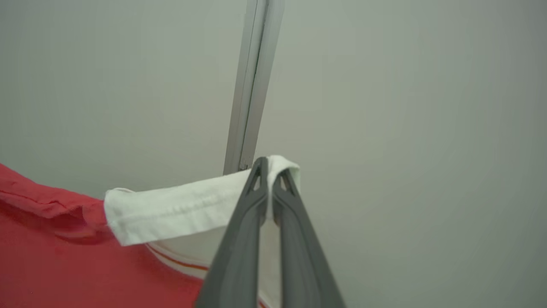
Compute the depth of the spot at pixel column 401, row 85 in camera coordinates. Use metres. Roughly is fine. 0.39 m
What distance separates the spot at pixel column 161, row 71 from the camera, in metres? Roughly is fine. 0.45 m
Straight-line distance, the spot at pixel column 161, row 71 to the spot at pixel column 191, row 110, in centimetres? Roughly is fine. 10 cm
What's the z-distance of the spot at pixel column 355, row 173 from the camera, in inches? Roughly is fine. 18 in
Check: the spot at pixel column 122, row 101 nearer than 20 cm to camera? no
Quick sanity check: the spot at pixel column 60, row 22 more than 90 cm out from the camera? no
